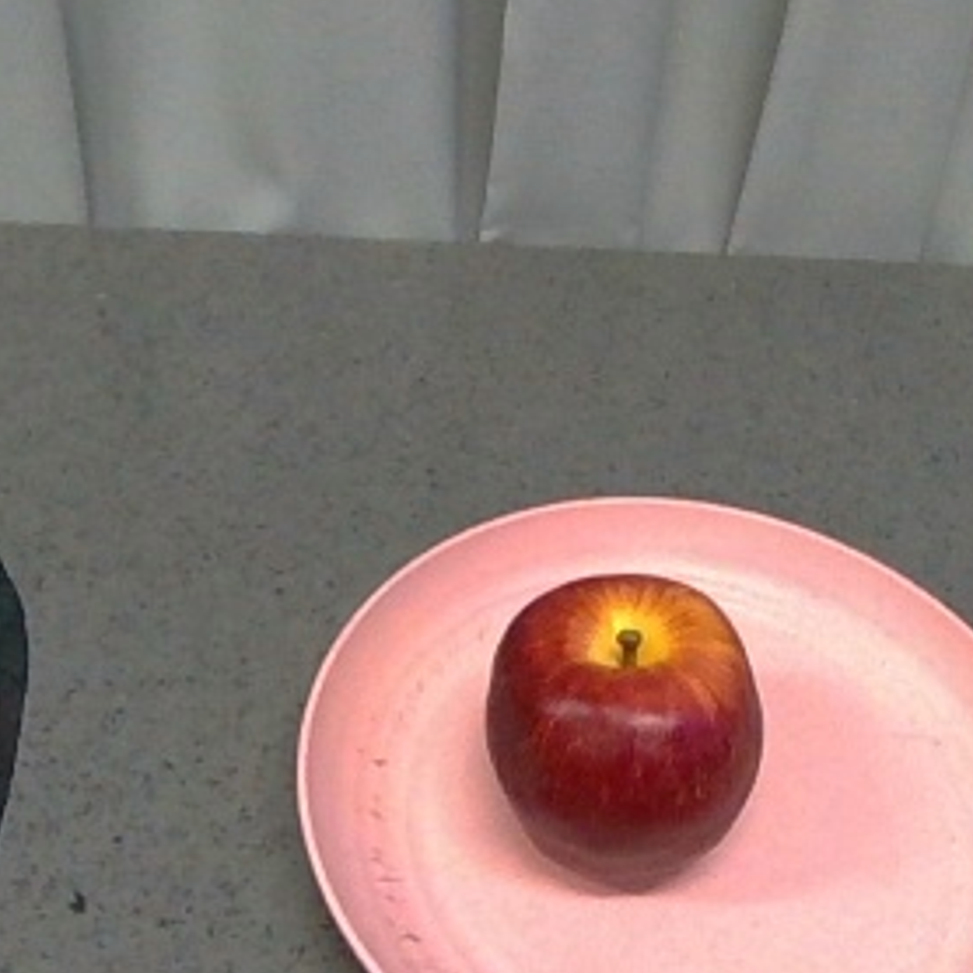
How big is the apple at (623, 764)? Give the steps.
Physical size ≈ 8.4 cm
Edge pixels: (623, 575), (623, 883)
Size in the image = 883 − 575 = 308 px
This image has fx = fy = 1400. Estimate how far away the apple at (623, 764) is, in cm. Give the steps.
Distance from the camera = focal length × physical size / size in the image = 1400 × 8.4 / 308 = 38.2 cm
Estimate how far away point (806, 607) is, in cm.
48.2
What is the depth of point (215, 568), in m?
0.508
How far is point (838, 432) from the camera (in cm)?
59.9
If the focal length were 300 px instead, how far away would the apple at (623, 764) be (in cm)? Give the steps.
Distance from the camera = focal length × physical size / size in the image = 300 × 8.4 / 308 = 8.2 cm
